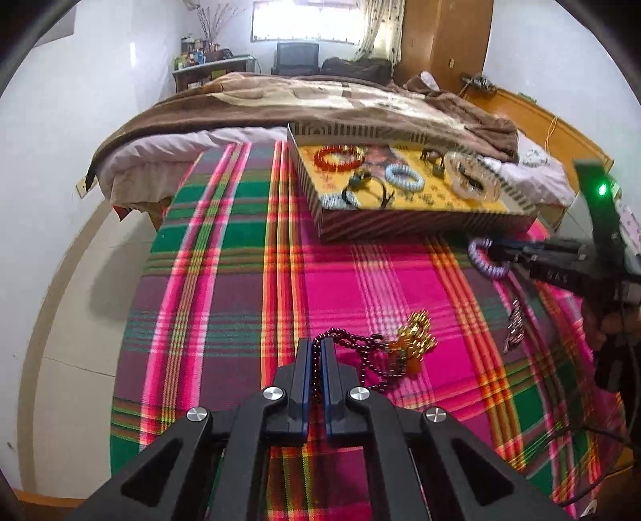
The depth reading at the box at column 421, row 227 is 21cm.
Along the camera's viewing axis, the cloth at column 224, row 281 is 17cm out.
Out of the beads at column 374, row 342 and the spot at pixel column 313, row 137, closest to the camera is the beads at column 374, row 342.
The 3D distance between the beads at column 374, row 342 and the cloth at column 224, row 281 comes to 11cm.
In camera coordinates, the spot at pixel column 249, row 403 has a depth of 7cm.
